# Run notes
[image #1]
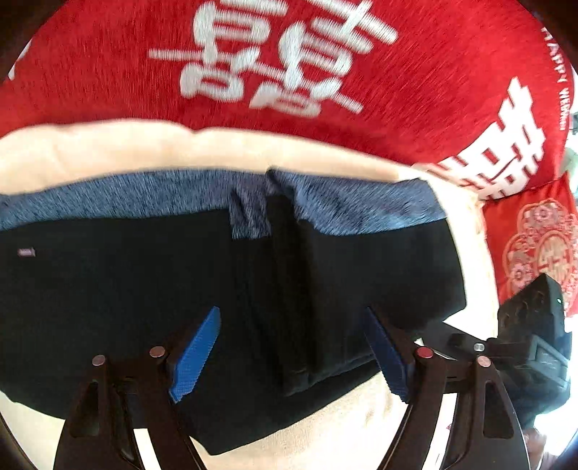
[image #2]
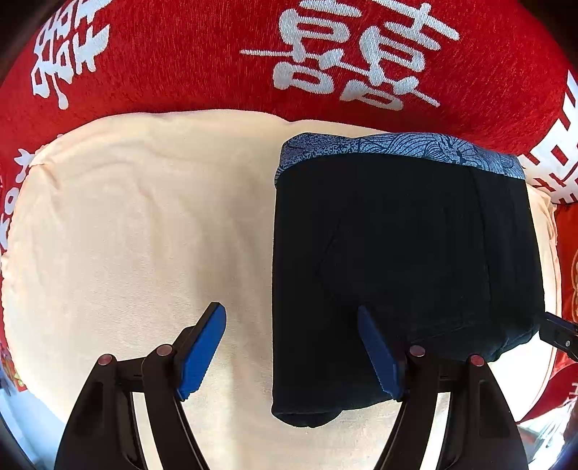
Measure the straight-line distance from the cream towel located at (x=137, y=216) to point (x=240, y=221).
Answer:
approx. 0.112 m
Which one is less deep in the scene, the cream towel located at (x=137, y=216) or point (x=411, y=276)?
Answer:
point (x=411, y=276)
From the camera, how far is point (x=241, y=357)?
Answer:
approx. 0.161 m
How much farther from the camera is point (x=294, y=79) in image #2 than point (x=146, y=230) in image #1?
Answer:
0.063 m
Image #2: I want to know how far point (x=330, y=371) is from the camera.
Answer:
approx. 0.108 m
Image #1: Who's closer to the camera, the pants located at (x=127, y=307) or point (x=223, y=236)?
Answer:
the pants located at (x=127, y=307)
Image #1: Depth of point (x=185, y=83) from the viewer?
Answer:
approx. 0.156 m
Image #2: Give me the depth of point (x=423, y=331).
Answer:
approx. 0.114 m
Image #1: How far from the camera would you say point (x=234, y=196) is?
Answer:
approx. 0.178 m
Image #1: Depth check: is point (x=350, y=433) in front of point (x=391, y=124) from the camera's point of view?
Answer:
yes
